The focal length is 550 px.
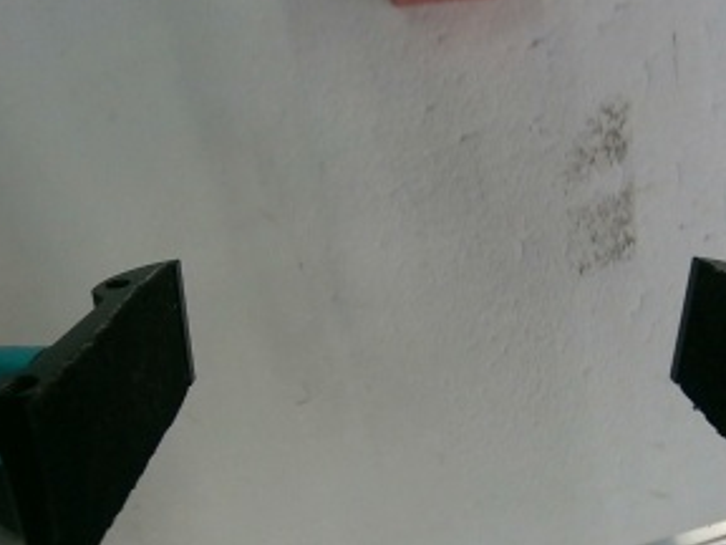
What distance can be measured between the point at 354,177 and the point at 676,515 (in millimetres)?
183

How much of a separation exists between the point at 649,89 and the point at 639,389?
10.3 cm

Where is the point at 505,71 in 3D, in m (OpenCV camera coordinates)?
(0.042, -0.059, 0.158)

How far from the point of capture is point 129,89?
15.1cm

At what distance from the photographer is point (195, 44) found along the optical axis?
149mm

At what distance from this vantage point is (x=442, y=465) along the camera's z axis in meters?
0.197

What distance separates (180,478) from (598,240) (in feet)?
0.527

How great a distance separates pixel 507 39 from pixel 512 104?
0.73 inches

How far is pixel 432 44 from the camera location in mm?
154

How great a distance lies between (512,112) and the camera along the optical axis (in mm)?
162

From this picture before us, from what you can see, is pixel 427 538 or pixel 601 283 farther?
pixel 427 538

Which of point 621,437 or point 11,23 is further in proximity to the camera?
point 621,437

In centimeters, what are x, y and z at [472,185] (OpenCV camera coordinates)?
(3.4, -2.7, 16.7)

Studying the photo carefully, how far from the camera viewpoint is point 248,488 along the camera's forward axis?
192mm

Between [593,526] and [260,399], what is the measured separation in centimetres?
13.8

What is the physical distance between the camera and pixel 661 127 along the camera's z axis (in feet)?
0.549

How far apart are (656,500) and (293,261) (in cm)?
16.8

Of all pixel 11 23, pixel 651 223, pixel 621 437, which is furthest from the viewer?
pixel 621 437

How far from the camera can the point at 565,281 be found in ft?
0.588

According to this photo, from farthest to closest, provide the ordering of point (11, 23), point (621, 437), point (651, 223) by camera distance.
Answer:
point (621, 437)
point (651, 223)
point (11, 23)

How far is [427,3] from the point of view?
151 mm

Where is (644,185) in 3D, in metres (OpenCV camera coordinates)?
(0.090, -0.028, 0.172)
